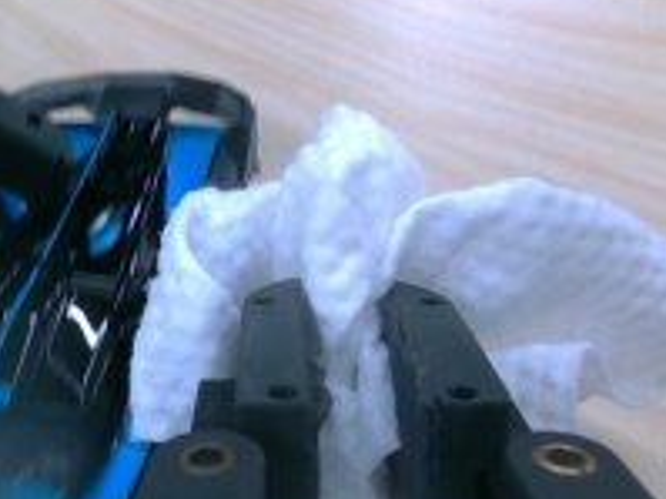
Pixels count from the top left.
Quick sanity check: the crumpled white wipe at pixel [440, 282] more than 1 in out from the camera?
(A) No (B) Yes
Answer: B
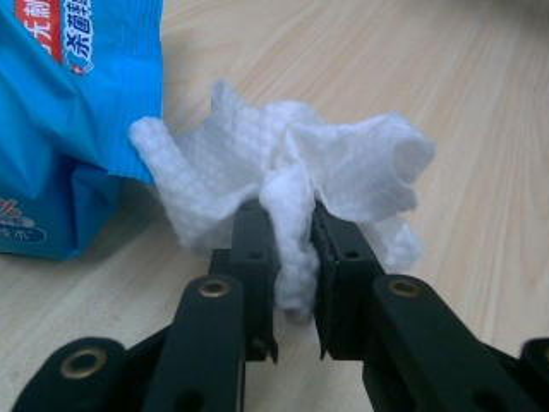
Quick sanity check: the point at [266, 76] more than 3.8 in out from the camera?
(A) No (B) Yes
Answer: B
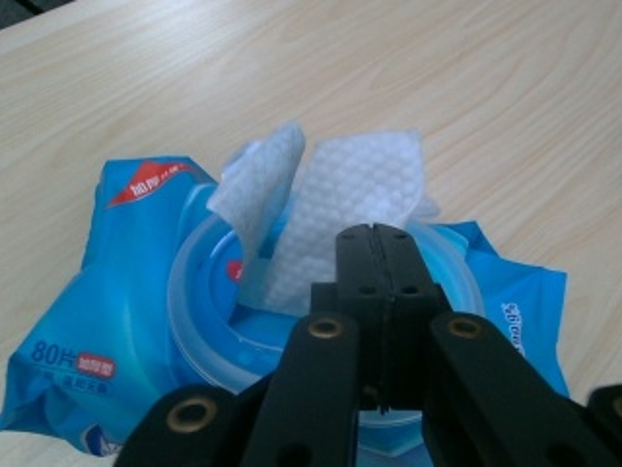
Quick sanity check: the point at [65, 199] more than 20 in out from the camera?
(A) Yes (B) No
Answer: B
